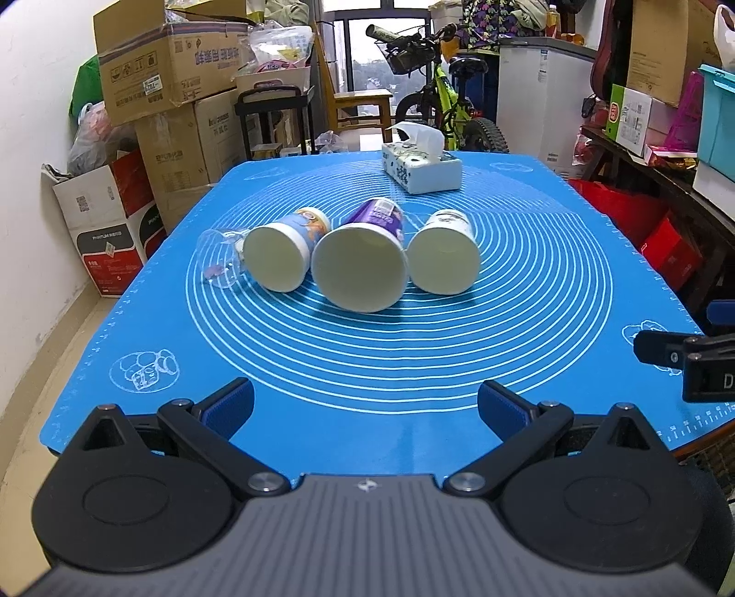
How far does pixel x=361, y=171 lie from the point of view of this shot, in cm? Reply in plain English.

Maybe 58.5 centimetres.

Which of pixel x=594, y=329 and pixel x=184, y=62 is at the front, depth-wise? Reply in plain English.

Closer: pixel x=594, y=329

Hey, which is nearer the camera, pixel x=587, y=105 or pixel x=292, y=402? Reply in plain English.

Pixel x=292, y=402 sits closer.

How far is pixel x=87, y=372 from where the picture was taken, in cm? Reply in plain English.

I'd say 24.7 centimetres.

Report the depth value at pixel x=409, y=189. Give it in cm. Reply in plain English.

I'd say 48.9 centimetres.

